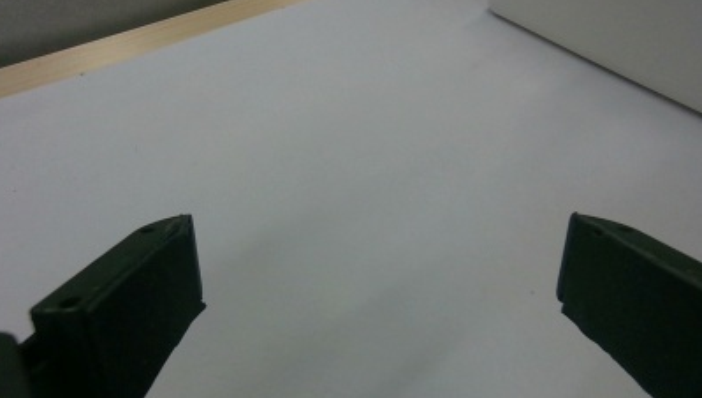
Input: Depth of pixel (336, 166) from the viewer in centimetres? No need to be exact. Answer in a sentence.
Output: The distance from the camera to pixel (336, 166) is 26 centimetres.
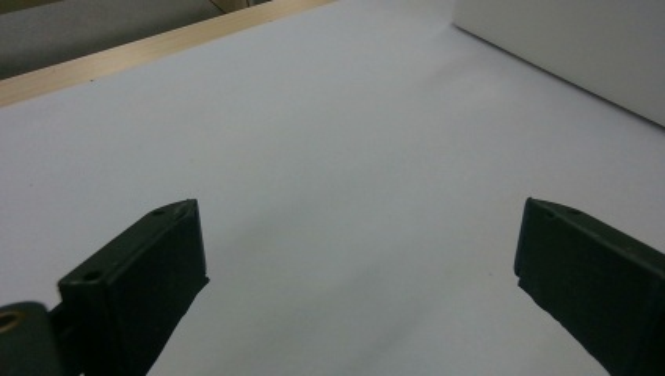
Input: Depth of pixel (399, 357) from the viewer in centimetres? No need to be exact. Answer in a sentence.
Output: The distance from the camera to pixel (399, 357) is 18 centimetres.
